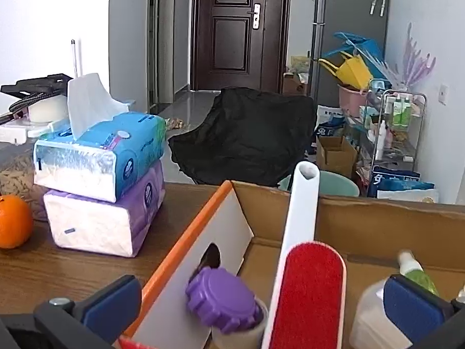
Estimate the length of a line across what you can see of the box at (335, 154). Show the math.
True size ≈ 23.1 cm
Opposite edges: (317, 150), (355, 160)
Size in pixels = √((355 - 317)² + (160 - 150)²) = 39 px
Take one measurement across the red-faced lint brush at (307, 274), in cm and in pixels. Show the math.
True size ≈ 5.3 cm
Opposite edges: (277, 269), (345, 282)
Size in pixels = √((345 - 277)² + (282 - 269)²) = 69 px
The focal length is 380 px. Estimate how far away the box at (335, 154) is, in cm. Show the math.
Distance from the camera = focal length × true size / size in pixels = 380 × 23.1 / 39 = 225.1 cm
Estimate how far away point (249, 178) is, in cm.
144.5
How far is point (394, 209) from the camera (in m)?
0.361
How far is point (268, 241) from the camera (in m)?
0.404
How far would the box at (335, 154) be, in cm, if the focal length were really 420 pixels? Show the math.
Distance from the camera = focal length × true size / size in pixels = 420 × 23.1 / 39 = 248.8 cm
